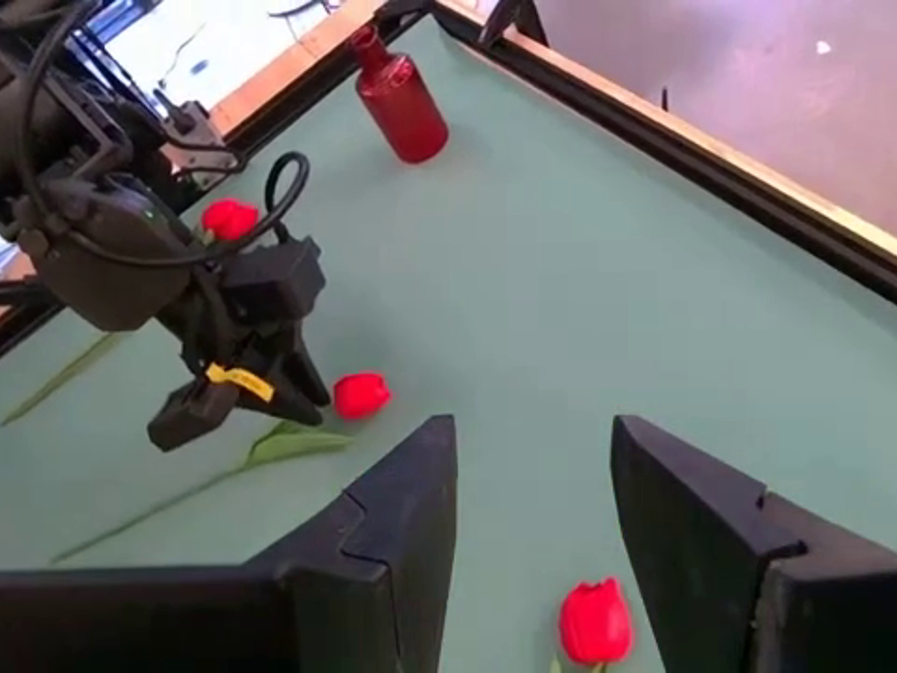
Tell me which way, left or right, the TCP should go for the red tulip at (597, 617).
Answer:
It's right for the red tulip at (597, 617).
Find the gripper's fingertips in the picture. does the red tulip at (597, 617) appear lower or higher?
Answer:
In the picture, the red tulip at (597, 617) appears lower than the gripper's fingertips.
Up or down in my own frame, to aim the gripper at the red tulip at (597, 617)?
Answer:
It's down in the gripper's frame.
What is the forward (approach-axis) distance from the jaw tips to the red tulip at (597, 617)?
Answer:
It's 169mm.
